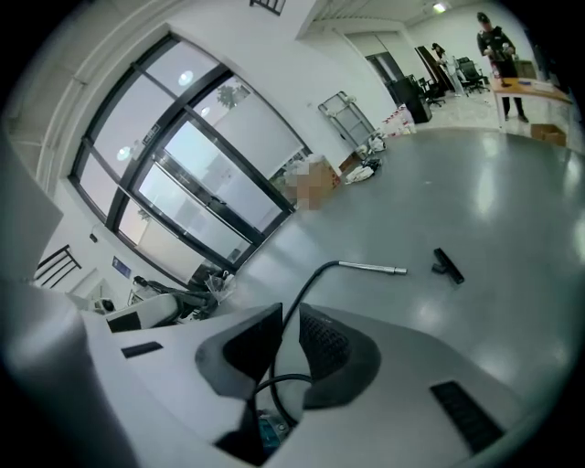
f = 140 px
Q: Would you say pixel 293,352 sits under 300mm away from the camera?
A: Nope
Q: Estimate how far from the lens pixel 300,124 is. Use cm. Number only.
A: 176.8
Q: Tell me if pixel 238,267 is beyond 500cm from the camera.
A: Nope
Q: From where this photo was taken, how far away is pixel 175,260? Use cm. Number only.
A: 214.3
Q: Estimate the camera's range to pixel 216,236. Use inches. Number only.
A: 88.2
